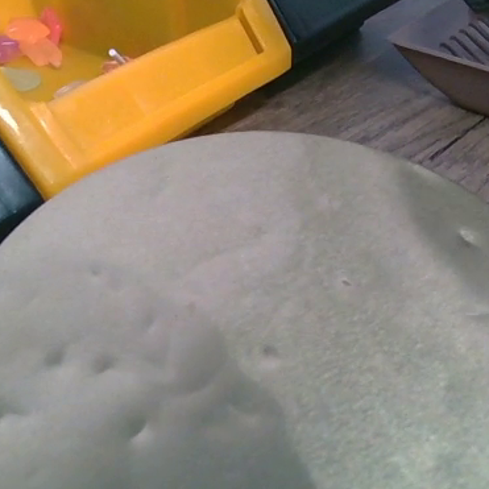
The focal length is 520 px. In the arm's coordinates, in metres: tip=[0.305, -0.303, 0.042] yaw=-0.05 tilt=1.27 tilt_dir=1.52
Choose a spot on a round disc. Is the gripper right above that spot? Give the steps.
Round disc: at (253, 339)
Going straight down, the gripper lands at: (260, 439)
Error right in the image ≈ -0.001 m
Error up in the image ≈ -0.007 m, ignoring height (the point only appears above the landing spot because of the viewpoint)
Image right, in the arm's axes = (cos(yaw), sin(yaw)) = (cos(-0.05), sin(-0.05)) = (0.999, -0.050)
Image up, in the arm's axes = (-sin(yaw), cos(yaw)) = (0.050, 0.999)
Move = error right × image right + error up × image up = -0.001 × (0.999, -0.050) + (-0.007) × (0.050, 0.999) = (-0.001, -0.007) m
Goal = tip + move = (0.305, -0.303) + (-0.001, -0.007) = (0.304, -0.310) m
Length of the move = √((-0.001)² + (-0.007)²) = 0.007 m
Lined up (within 0.02 m)? 0.007 < 0.02, so yes
